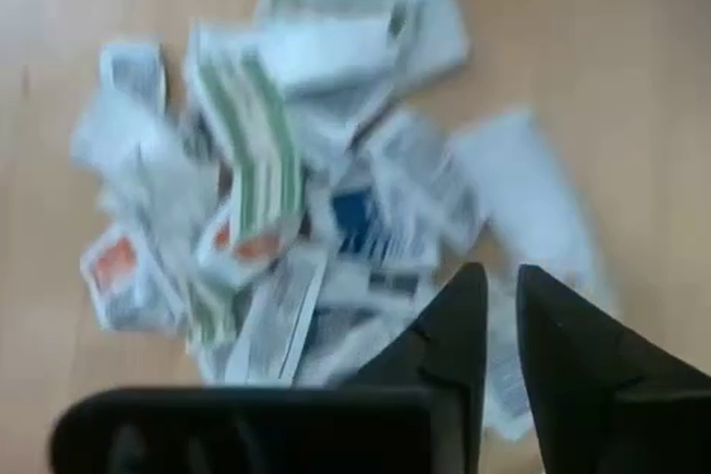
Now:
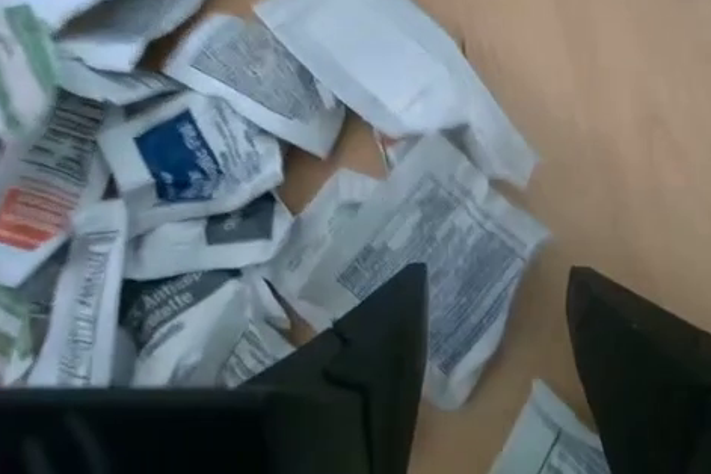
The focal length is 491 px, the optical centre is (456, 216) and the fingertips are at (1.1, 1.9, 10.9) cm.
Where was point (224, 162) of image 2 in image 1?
[391, 235]
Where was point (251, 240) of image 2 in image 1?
[400, 294]
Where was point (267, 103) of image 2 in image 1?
[436, 201]
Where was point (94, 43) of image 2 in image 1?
[313, 116]
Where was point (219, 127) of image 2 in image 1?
[393, 207]
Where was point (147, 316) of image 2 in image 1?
[319, 329]
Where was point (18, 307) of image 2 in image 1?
[227, 296]
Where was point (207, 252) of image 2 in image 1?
[368, 294]
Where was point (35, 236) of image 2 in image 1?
[253, 255]
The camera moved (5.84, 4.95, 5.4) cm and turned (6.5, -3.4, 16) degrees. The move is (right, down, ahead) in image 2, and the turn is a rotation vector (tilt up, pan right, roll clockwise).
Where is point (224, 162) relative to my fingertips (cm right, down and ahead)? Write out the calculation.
Same point in image 1: (391, 235)
Lens distortion: small
With the camera's turn undone = (391, 235) rotated by (-6.5, 3.4, -16) degrees = (435, 304)
Parallax in x = 435 - 224 = 211 px
Pixels from centre = 435 - 456 = -21 px
Depth = (focal length * move right - pixels from centre * move ahead) / parallax = (491 * 5.84 - (-21) * 5.4) / 211 = (2867.44 - (-113.4)) / 211 = 2980.84 / 211 = 14.1 cm
Right of the camera = (x - centre x) * depth / focal length = (224 - 456) * 14.1 / 491 = -6.7 cm
Down from the camera = (y - centre y) * depth / focal length = (162 - 216) * 14.1 / 491 = -1.6 cm
Offset = (right, down, depth) - fingertips = (-6.7, -1.6, 14.1) - (1.1, 1.9, 10.9) = (-7.8, -3.5, 3.2) cm
If I closed now, would that point be between the fingertips? no
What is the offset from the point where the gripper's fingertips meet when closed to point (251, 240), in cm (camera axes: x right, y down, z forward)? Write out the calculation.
Same point in image 1: (400, 294)
Lens distortion: small
With the camera's turn undone = (400, 294) rotated by (-6.5, 3.4, -16) degrees = (460, 360)
Parallax in x = 460 - 251 = 209 px
Pixels from centre = 460 - 456 = 4 px
Depth = (focal length * move right - pixels from centre * move ahead) / parallax = (491 * 5.84 - 4 * 5.4) / 209 = (2867.44 - 21.6) / 209 = 2845.84 / 209 = 13.6 cm
Right of the camera = (x - centre x) * depth / focal length = (251 - 456) * 13.6 / 491 = -5.7 cm
Down from the camera = (y - centre y) * depth / focal length = (240 - 216) * 13.6 / 491 = 0.7 cm
Offset = (right, down, depth) - fingertips = (-5.7, 0.7, 13.6) - (1.1, 1.9, 10.9) = (-6.8, -1.2, 2.7) cm
If I closed now, would that point be between the fingertips? no
